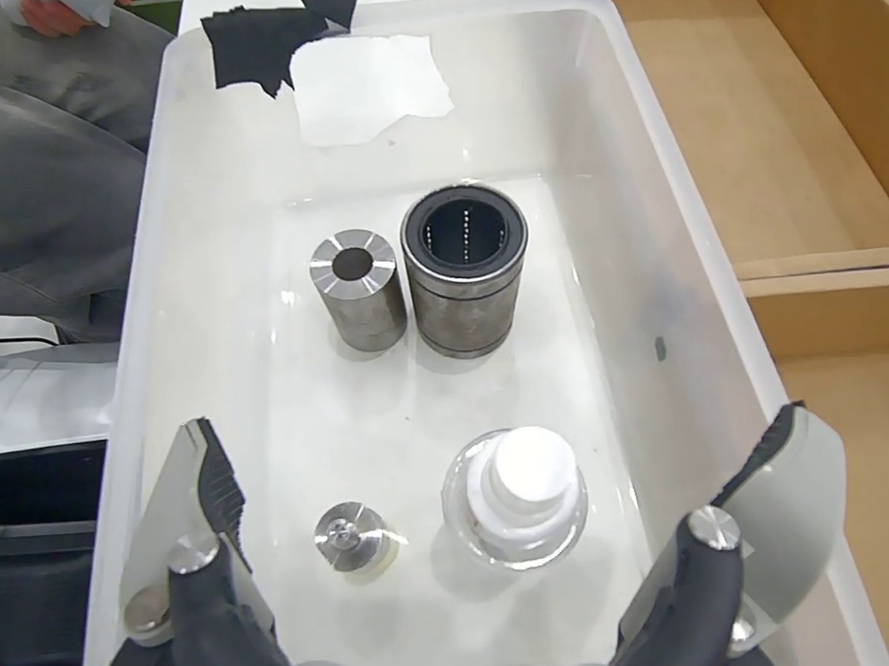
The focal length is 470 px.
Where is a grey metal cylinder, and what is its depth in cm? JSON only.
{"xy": [353, 269], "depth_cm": 21.5}
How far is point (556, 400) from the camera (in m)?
0.241
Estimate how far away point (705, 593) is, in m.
0.073
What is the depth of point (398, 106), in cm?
24.0
